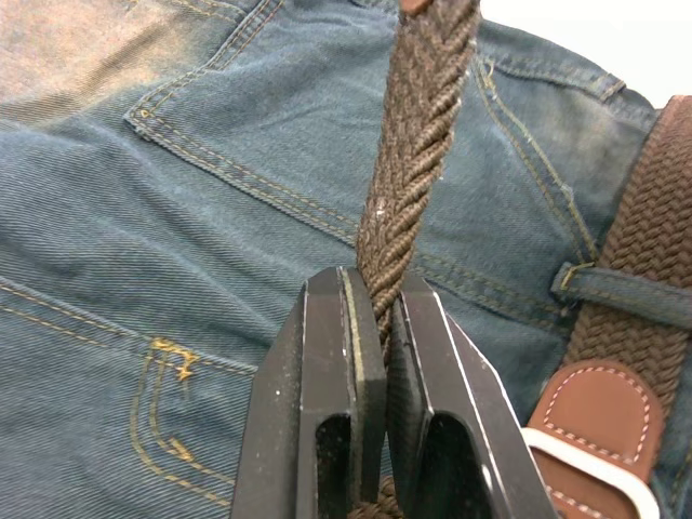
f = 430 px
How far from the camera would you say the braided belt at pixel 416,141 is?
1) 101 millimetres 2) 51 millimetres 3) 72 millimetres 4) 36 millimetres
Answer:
3
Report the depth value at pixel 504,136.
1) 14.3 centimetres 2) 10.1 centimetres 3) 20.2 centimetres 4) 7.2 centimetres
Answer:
3
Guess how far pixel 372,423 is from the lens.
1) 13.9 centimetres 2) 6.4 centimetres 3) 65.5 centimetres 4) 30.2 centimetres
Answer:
2
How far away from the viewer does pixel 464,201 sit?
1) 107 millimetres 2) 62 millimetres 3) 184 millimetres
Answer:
3
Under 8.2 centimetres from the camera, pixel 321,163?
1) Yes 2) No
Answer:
2
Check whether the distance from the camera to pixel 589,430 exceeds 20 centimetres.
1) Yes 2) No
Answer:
2
